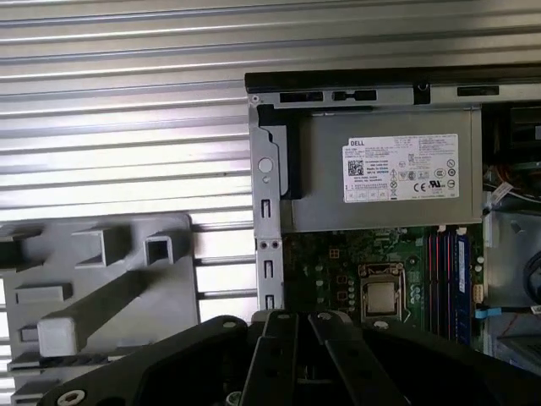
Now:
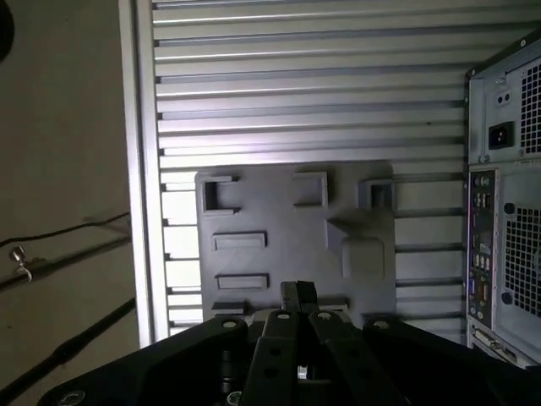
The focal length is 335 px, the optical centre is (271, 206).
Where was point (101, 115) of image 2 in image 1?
hidden
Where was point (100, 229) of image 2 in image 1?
hidden
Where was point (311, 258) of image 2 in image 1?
hidden
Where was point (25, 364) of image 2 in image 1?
out of view
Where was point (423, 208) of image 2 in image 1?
[220, 256]
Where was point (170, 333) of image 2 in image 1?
out of view
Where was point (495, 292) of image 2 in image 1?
hidden
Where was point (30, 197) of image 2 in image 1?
out of view
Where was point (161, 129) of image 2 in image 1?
out of view
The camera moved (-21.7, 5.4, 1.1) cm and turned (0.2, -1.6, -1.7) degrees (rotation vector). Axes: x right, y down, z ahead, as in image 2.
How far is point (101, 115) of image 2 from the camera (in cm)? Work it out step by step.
In image 1: hidden, so can't triangulate
Depth ≈ 113.4 cm
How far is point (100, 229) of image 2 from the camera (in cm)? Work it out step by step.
In image 1: hidden, so can't triangulate
Depth ≈ 116.0 cm
